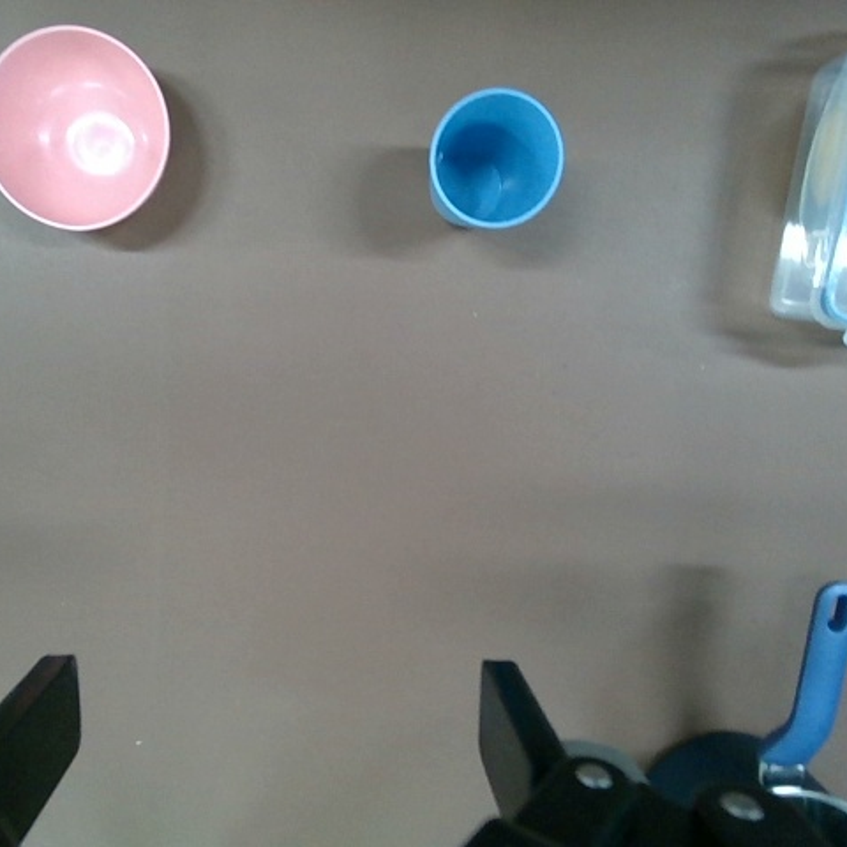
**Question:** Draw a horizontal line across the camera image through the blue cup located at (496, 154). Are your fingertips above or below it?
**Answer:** below

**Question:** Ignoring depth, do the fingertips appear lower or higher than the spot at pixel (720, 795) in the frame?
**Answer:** higher

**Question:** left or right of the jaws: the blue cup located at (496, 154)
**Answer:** right

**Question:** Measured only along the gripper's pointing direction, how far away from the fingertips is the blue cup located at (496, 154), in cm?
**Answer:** about 36.7 cm

